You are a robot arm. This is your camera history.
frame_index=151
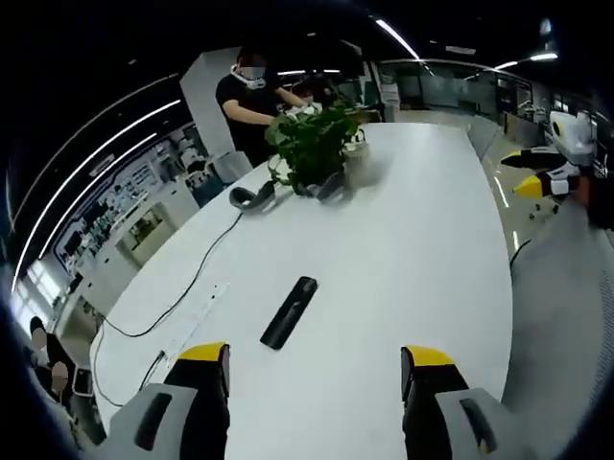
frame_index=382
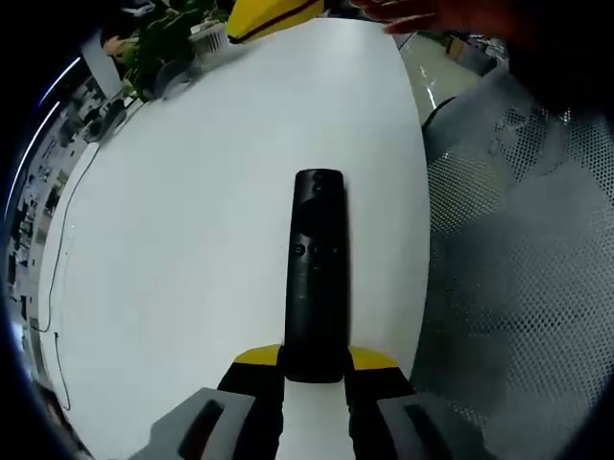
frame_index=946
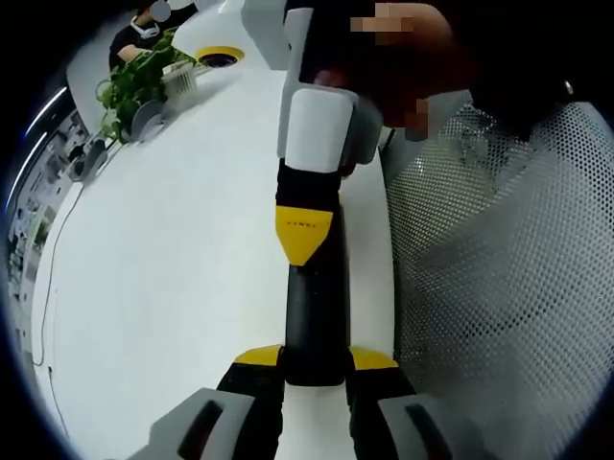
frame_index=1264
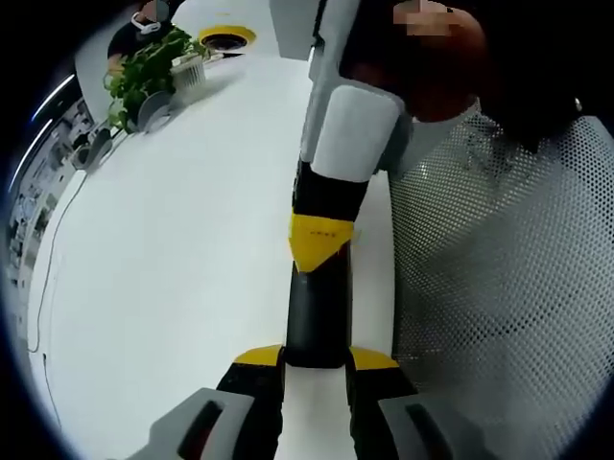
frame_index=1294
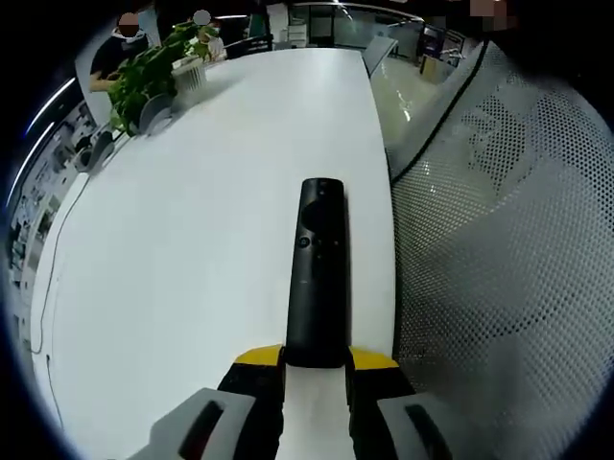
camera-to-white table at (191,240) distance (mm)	162
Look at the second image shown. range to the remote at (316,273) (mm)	112
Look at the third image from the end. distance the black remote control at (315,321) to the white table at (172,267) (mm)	137
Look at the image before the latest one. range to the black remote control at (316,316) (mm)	111
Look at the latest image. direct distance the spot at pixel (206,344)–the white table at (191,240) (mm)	95
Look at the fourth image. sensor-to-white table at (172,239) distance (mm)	160
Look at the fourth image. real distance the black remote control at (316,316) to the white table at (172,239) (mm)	155
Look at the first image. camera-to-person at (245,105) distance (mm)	1052
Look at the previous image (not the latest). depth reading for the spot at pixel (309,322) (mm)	109
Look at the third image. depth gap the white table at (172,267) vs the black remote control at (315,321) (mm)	37
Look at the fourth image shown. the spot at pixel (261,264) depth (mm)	149
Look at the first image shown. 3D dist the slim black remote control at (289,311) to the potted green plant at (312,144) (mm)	456
